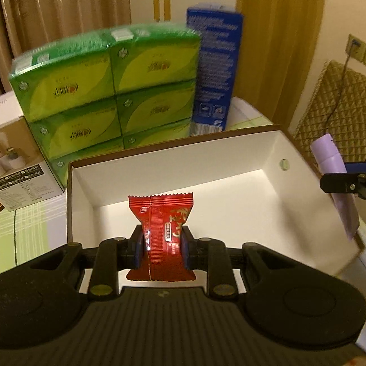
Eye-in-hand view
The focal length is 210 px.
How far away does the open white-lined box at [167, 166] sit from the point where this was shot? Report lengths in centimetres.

~31.6 cm.

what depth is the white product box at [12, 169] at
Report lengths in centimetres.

~25.4 cm.

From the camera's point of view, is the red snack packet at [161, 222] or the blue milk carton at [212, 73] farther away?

The blue milk carton.

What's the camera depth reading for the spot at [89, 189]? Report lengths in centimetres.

~29.7 cm.

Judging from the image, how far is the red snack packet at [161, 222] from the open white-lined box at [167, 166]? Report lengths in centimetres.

~18.7 cm.

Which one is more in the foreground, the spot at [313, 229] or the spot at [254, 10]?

The spot at [313, 229].

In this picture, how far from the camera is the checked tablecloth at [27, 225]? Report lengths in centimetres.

~30.2 cm.

